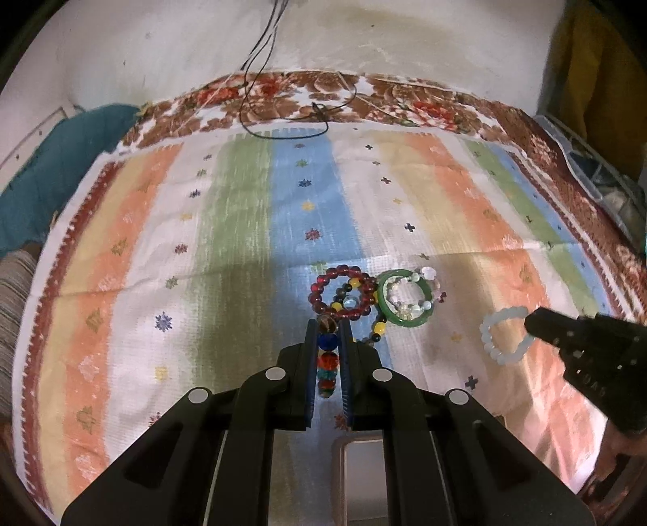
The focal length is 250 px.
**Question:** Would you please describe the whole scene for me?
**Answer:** A pastel striped cloth with small star and flower shapes is spread over a floral fabric next to a pale wall. Several beaded bracelets and a green ring lie near the middle, with a dark cable at the back. Black gripper jaws reach in from the bottom, and another black gripper comes in from the right.

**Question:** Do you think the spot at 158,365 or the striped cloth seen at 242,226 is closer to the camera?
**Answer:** The spot at 158,365.

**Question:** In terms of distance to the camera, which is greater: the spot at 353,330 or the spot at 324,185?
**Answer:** The spot at 324,185.

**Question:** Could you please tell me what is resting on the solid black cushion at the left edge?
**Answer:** The cushion at the left edge is actually teal, and nothing appears to be resting on it.

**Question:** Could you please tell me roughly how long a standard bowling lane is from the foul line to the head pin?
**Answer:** About 18 metres (60 feet)

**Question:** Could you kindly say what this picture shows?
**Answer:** It shows black grippers reaching over a striped cloth with several beaded bracelets on it.

